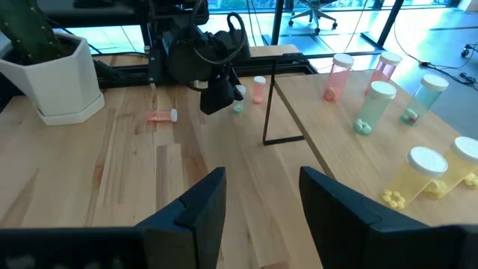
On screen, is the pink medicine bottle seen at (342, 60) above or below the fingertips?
above

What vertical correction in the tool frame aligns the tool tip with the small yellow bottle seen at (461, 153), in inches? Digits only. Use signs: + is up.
-1.1

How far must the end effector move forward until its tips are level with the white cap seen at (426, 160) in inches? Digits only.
2.8

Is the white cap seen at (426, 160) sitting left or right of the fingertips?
right

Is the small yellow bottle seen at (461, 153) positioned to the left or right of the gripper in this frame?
right

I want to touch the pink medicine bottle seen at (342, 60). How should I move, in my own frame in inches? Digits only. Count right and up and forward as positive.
4.5, 1.4, 8.8

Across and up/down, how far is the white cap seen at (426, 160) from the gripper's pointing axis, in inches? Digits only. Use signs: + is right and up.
5.2, -1.1

